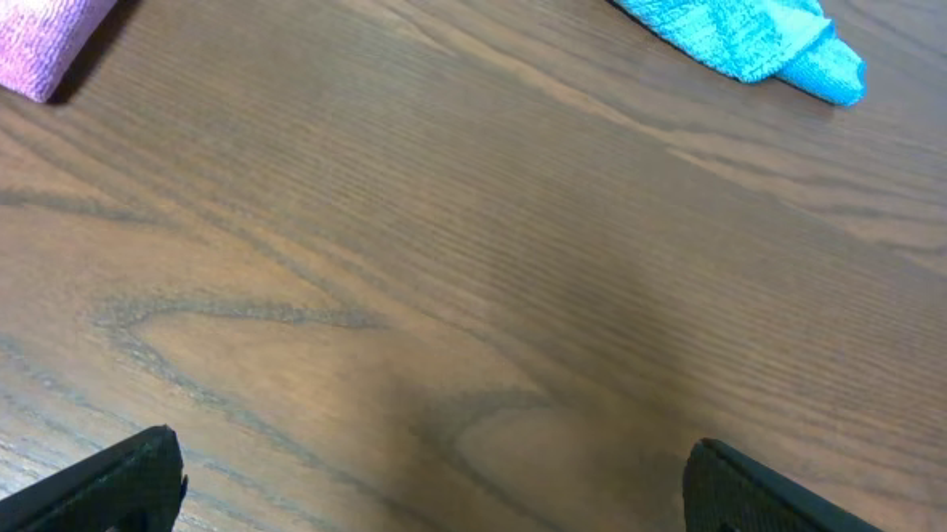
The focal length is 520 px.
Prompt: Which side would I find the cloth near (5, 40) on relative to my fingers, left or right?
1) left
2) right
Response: 1) left

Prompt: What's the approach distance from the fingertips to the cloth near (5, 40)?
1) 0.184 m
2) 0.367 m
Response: 1) 0.184 m

